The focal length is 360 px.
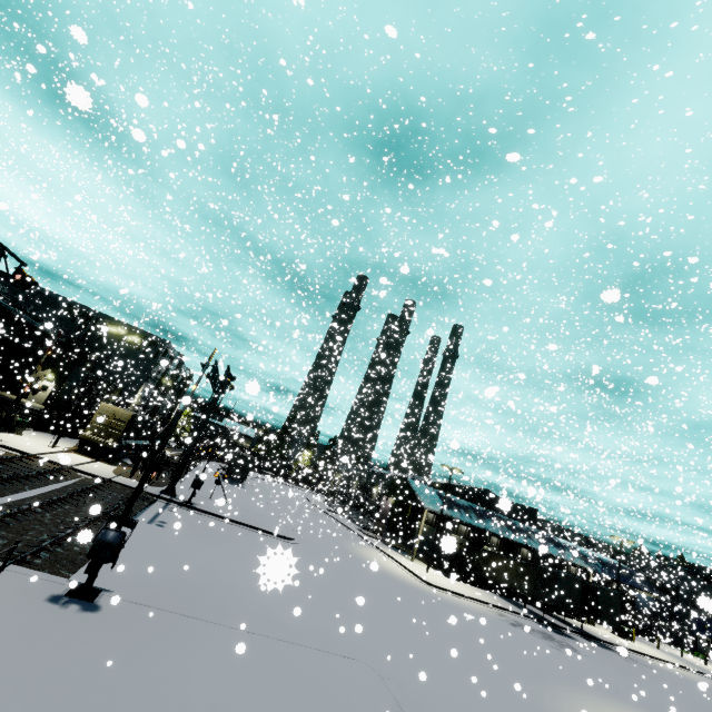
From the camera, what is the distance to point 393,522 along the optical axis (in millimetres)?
42312

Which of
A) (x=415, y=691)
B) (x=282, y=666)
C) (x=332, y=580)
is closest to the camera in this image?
(x=282, y=666)

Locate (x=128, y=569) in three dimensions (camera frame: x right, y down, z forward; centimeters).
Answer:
(-789, 739, 1234)

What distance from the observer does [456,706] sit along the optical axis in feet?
37.2

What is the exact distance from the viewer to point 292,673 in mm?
9297

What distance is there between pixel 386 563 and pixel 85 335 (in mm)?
53727

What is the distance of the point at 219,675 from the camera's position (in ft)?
26.8

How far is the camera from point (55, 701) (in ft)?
19.6

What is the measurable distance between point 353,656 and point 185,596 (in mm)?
5854

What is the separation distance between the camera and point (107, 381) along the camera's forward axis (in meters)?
46.9

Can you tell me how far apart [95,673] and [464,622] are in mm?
21499

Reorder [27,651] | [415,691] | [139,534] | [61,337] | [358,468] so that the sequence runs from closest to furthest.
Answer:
[27,651]
[415,691]
[139,534]
[61,337]
[358,468]

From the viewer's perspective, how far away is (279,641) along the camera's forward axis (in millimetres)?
10703

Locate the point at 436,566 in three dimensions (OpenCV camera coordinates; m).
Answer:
(9.76, 25.52, 43.09)

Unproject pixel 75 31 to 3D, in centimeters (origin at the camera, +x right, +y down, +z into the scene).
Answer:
(-310, -358, 393)

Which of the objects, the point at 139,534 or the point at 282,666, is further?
the point at 139,534

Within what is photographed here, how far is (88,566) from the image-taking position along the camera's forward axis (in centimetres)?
941

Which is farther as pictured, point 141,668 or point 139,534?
point 139,534

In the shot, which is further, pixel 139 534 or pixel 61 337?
pixel 61 337

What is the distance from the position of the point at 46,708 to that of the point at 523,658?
22.0 meters

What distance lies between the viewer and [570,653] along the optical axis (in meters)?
8.40

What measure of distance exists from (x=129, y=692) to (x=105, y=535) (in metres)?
3.83

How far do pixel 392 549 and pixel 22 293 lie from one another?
63015 millimetres
